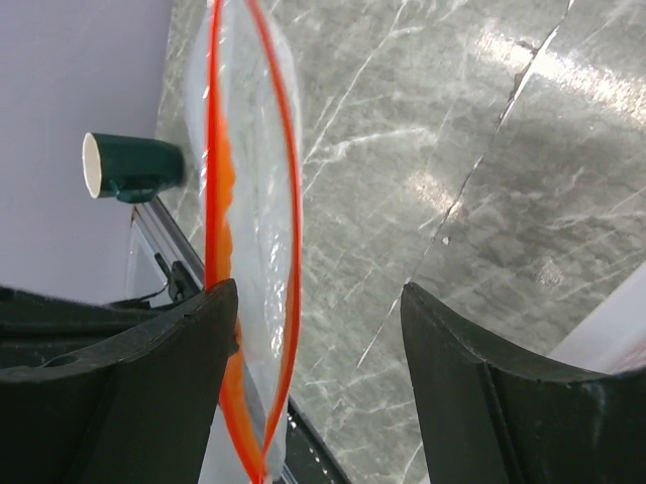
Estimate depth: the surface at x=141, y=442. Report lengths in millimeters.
I'd estimate 77 millimeters.
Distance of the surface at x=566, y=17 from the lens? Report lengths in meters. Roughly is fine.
It's about 0.21 meters away.
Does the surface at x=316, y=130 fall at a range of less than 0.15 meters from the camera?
Nope.
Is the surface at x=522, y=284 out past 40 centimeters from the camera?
Nope.
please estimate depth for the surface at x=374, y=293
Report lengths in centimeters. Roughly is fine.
Somewhere near 33 centimeters.
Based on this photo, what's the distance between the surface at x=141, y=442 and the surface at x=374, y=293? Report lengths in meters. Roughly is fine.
0.26 meters or so.
